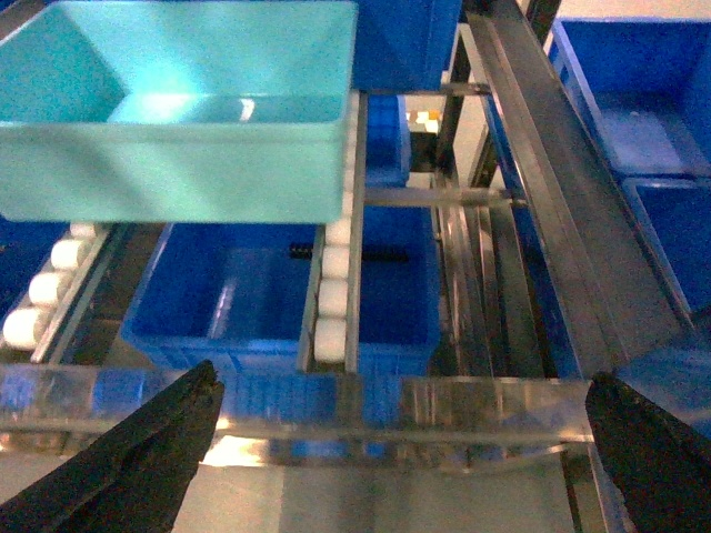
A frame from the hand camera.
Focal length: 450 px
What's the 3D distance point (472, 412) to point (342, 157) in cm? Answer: That's roughly 21.0 centimetres.
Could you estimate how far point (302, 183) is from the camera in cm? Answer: Looks like 35.6 centimetres.
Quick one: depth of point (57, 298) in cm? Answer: 35.5 centimetres.
